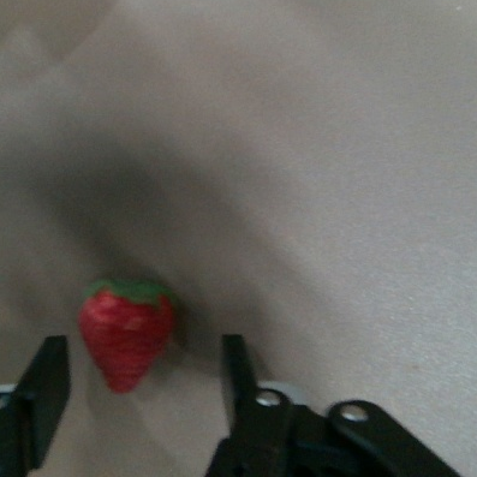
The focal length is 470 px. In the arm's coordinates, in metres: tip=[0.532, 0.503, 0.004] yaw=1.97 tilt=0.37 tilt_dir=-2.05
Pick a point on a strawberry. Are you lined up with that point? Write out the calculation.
Strawberry: pixel (127, 315)
Going straight down, the gripper lands at: (144, 359)
Gap right in the picture ~ -0.001 m
Gap up in the picture ~ 0.016 m
Picture right, in the arm's axes = (cos(yaw), sin(yaw)) = (cos(1.97), sin(1.97)) = (-0.389, 0.921)
Picture up, in the arm's axes = (-sin(yaw), cos(yaw)) = (-0.921, -0.389)
Move = gap right * picture right + gap up * picture up = -0.001 * (-0.389, 0.921) + 0.016 * (-0.921, -0.389) = (-0.014, -0.007) m
Goal = tip + move = (0.532, 0.503) + (-0.014, -0.007) = (0.518, 0.496) m
Length of the move = sqrt((-0.014)**2 + (-0.007)**2) = 0.016 m
Lined up (within 0.02 m)? 0.016 < 0.02, so yes
